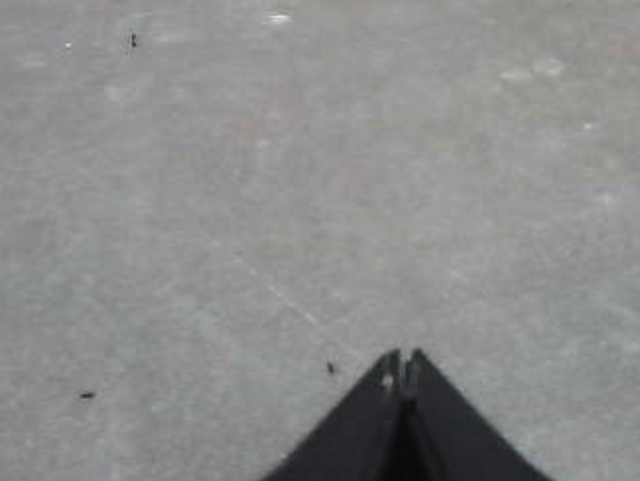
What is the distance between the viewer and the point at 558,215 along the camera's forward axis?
0.33 m

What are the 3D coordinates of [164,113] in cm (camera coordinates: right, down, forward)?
(-7.0, -5.8, 41.0)

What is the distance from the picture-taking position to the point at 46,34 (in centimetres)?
48.3

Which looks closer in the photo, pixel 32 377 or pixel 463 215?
pixel 32 377

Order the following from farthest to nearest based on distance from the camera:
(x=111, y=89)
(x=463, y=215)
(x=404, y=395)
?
(x=111, y=89) > (x=463, y=215) > (x=404, y=395)

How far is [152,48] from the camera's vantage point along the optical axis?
0.46m

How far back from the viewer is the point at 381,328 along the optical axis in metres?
0.29

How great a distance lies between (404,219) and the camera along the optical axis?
33.5 cm

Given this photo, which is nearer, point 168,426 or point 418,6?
point 168,426

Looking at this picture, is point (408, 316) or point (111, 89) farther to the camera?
point (111, 89)

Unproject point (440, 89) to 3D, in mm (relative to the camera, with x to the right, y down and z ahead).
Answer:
(56, -71, 412)

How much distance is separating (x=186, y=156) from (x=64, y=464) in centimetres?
15.6

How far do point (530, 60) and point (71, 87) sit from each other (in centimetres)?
22.1

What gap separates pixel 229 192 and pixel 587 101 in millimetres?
167

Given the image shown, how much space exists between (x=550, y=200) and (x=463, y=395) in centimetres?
10.6

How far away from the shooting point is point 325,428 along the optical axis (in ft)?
0.35

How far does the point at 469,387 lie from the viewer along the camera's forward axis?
0.27m

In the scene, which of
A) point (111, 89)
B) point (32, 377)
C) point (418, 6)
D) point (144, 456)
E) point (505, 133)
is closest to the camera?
point (144, 456)

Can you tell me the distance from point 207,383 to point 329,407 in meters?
0.04

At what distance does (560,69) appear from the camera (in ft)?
1.38

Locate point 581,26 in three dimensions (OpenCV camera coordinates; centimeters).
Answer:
(13.7, -11.2, 45.4)

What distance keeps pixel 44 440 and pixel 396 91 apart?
0.735ft

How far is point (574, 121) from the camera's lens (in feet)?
1.25
